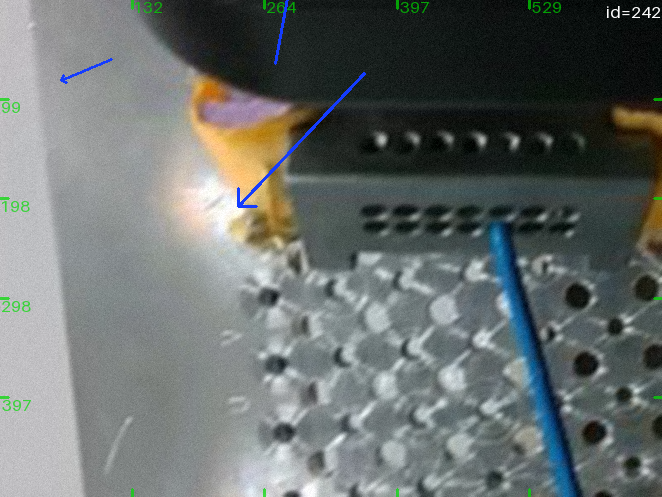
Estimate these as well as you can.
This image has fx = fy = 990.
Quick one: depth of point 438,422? about 0.281 m
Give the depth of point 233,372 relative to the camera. about 0.295 m
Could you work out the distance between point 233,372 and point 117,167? about 0.069 m
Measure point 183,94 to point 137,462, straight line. about 0.108 m
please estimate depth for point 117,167 about 0.305 m
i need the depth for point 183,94 about 0.301 m
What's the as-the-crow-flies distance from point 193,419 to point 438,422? about 0.072 m
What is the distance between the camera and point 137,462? about 0.300 m
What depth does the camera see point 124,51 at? about 0.306 m
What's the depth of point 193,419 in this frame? about 0.297 m
